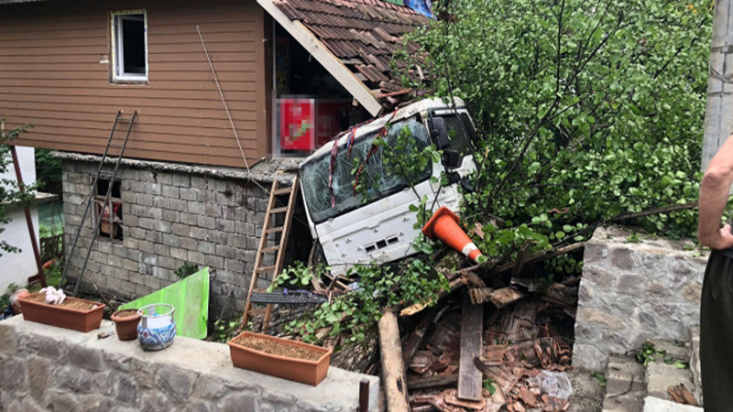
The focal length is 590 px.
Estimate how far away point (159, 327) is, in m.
3.807
